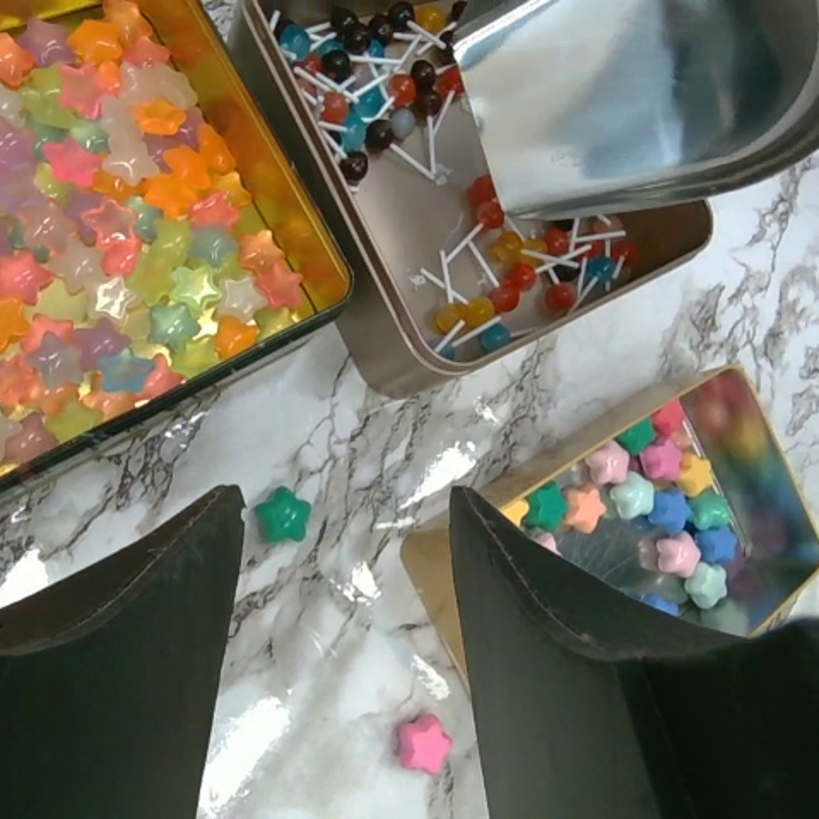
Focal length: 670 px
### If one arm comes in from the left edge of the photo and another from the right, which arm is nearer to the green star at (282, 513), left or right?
left

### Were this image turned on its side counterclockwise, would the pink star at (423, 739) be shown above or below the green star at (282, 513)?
above

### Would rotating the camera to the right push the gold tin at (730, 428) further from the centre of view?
no

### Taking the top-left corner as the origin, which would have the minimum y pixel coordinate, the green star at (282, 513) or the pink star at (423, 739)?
the green star

